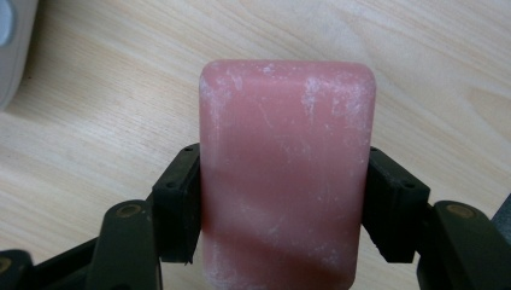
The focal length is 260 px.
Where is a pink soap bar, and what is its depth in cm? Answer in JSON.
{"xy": [286, 110], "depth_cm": 7.3}
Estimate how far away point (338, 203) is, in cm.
7.8
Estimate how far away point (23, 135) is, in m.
0.159
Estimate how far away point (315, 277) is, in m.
0.082
